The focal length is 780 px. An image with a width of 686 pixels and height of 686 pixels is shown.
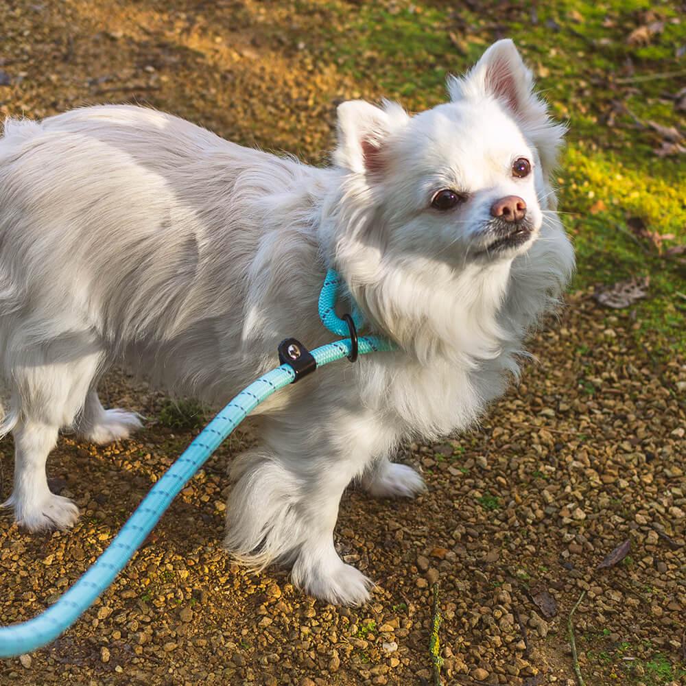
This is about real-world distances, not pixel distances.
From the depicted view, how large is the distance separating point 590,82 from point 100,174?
15.1 ft

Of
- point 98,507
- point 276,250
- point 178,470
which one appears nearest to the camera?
point 178,470

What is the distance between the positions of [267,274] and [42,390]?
1.04 m

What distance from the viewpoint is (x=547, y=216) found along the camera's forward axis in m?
2.72

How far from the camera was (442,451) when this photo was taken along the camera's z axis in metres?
3.81

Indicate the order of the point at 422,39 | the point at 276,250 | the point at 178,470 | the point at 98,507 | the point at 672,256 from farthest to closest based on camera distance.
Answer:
the point at 422,39
the point at 672,256
the point at 98,507
the point at 276,250
the point at 178,470

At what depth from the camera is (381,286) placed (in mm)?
2484

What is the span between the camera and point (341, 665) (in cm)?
283

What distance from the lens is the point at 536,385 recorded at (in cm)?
418

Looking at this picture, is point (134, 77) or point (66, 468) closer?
point (66, 468)

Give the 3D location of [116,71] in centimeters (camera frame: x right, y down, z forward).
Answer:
(-162, -195, 563)

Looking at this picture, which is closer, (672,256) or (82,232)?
(82,232)

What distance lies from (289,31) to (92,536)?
447 centimetres

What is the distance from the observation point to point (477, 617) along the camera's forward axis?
3.03 metres

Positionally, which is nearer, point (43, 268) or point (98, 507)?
point (43, 268)

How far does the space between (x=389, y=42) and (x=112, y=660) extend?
16.7 ft

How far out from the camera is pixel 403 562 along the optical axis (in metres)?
3.27

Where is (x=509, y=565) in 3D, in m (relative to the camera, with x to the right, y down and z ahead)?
(0.69, 0.93, 3.27)

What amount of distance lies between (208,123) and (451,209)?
3368 mm

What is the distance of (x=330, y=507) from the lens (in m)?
2.99

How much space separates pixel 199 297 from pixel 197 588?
115cm

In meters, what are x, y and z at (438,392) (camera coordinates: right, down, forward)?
(0.33, 0.17, 2.74)

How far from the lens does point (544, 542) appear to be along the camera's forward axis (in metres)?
3.38
